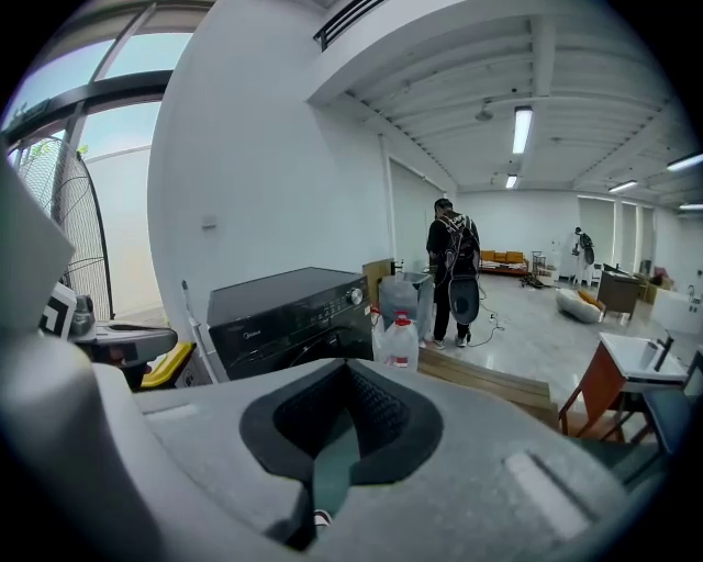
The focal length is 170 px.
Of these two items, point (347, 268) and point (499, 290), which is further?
point (499, 290)

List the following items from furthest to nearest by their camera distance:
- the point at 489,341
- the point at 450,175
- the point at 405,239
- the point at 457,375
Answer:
1. the point at 450,175
2. the point at 405,239
3. the point at 489,341
4. the point at 457,375

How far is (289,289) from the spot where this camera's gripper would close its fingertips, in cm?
54.4

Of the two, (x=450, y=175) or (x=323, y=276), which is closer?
(x=323, y=276)

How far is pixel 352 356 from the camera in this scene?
0.64 m

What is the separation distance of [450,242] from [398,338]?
39.96 inches

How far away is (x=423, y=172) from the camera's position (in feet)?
9.47

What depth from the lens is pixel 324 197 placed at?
135.4cm

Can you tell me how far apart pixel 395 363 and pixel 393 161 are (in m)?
2.72

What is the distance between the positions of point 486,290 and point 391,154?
10.915 feet

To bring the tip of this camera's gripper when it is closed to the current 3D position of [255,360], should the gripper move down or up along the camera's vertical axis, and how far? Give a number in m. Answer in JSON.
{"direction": "down", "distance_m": 0.185}

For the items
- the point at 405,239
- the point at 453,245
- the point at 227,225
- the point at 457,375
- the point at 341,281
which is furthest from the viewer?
the point at 405,239

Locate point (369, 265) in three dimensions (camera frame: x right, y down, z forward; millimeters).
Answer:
(215, -121, 1837)

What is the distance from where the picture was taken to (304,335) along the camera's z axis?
498 mm

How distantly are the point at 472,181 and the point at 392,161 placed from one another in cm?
324.3

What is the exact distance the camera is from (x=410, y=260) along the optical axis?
2792 mm

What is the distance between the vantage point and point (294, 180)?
1.15m

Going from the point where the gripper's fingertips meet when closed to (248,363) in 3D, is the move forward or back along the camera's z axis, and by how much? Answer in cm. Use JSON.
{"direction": "forward", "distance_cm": 28.0}

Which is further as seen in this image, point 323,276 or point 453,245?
point 453,245

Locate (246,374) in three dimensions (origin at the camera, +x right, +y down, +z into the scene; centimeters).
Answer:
(-29.2, 28.0, 38.2)

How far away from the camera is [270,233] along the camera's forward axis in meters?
1.08

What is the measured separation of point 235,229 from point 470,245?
186.5 cm

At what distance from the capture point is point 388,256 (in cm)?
211.0

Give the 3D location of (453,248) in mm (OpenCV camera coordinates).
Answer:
(949, -252, 1381)

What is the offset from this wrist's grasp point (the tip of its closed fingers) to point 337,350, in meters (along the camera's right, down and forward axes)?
(-0.040, 0.229, 0.484)

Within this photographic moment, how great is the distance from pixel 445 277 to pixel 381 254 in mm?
796

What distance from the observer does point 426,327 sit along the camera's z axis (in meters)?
1.92
